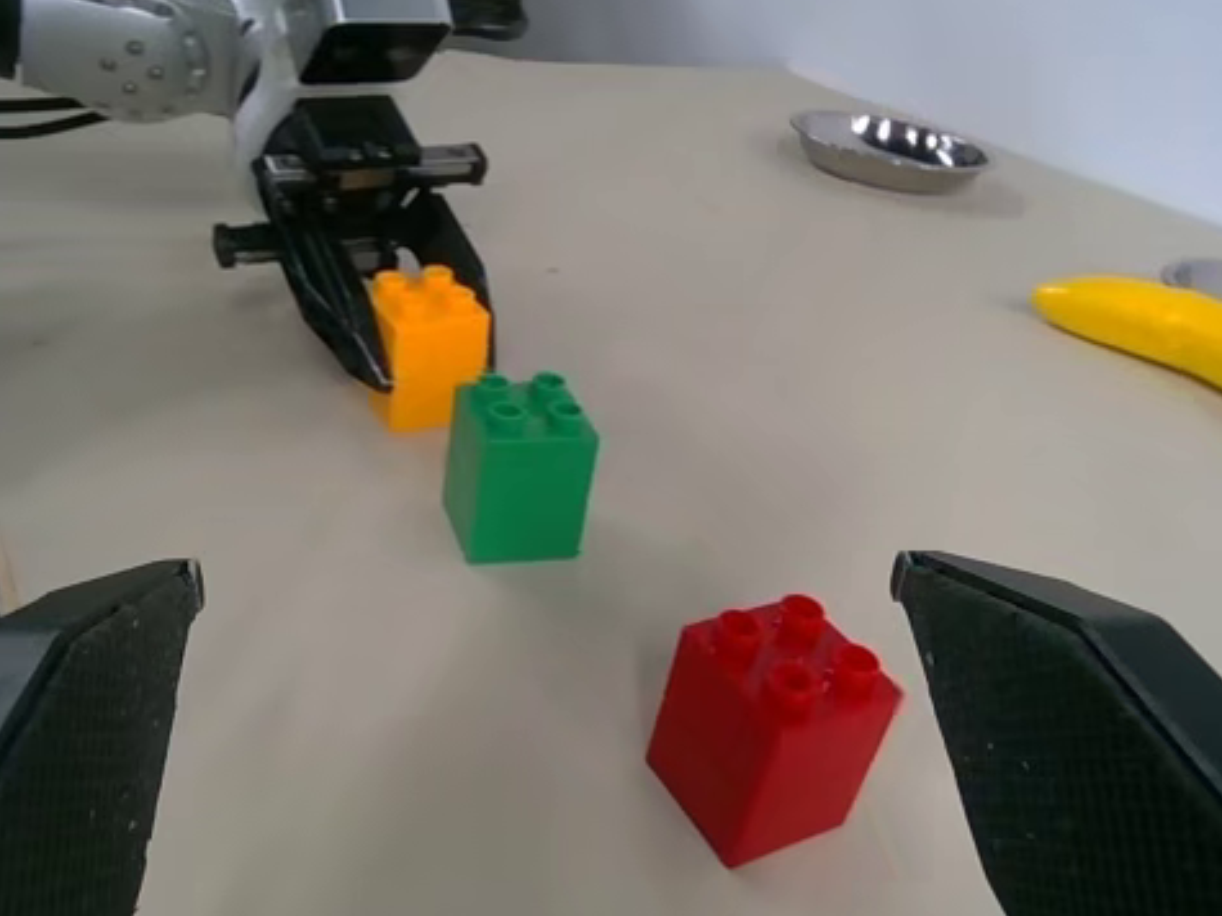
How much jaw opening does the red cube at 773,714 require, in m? 0.049 m
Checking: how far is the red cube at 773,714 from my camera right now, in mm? 184 mm
